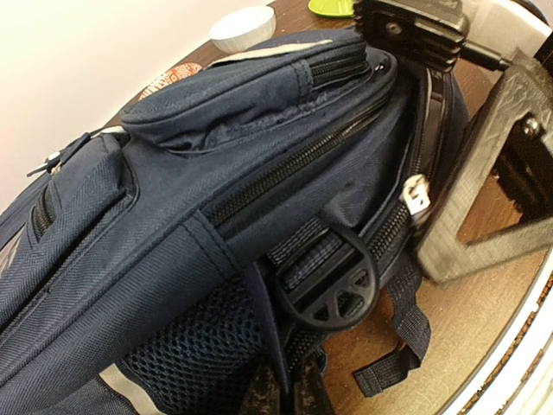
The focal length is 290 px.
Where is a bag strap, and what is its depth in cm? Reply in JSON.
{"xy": [390, 369], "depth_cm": 19.8}
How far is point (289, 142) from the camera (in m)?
0.095
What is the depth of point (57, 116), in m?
0.452
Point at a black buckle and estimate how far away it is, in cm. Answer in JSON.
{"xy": [337, 296], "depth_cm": 8.7}
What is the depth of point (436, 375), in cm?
19.2
